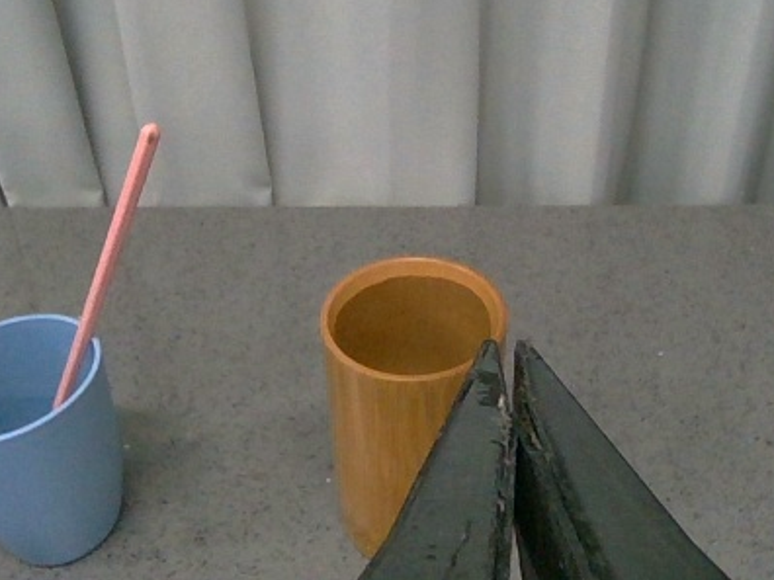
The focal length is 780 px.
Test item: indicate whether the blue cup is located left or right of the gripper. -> left
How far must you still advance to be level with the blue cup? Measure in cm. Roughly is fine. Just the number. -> 15
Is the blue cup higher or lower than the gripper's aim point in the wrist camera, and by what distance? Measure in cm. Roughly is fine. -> down by 20
